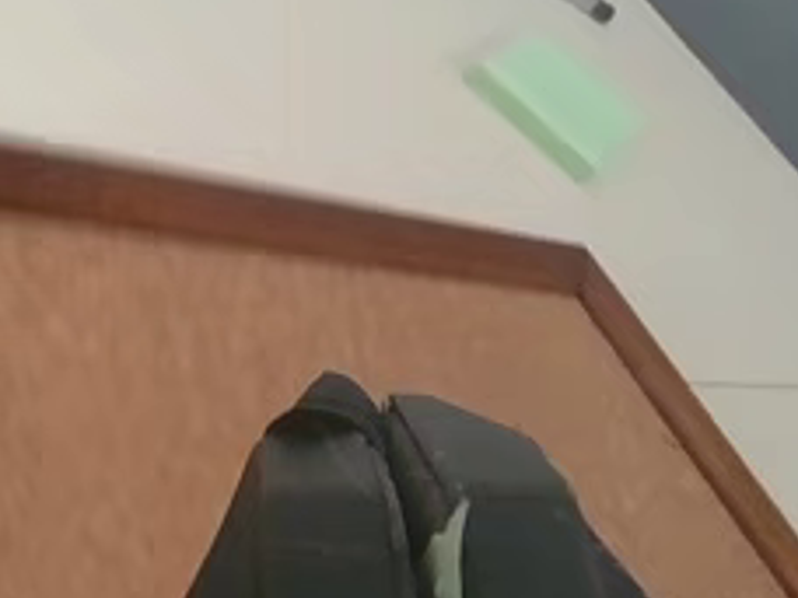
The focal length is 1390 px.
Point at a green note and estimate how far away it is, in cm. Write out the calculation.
Position in the image: (533, 82)
Endpoints: (500, 50), (613, 149)
Span in the image = √((613 − 500)² + (149 − 50)²) = 150 px
True span ≈ 5.1 cm
Depth = focal length × true span ÷ span in the image = 1390 × 5.1 ÷ 150 = 47.3 cm
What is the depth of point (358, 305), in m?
0.275
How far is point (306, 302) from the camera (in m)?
0.264
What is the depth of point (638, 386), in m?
0.331
